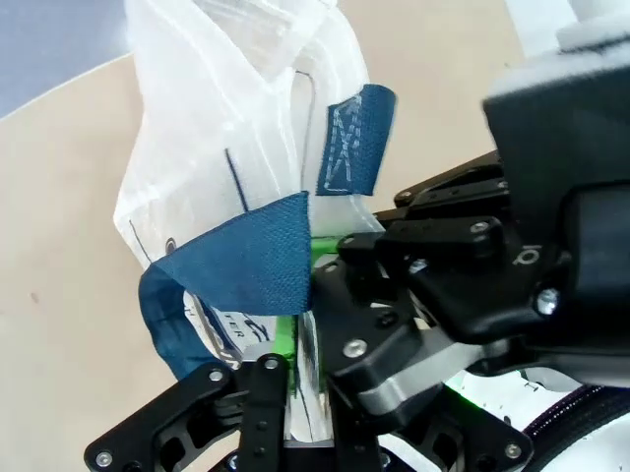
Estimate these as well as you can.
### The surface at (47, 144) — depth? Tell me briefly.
280 millimeters.

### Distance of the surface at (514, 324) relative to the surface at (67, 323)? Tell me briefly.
Roughly 400 millimeters.

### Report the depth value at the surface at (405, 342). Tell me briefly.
Around 81 millimeters.

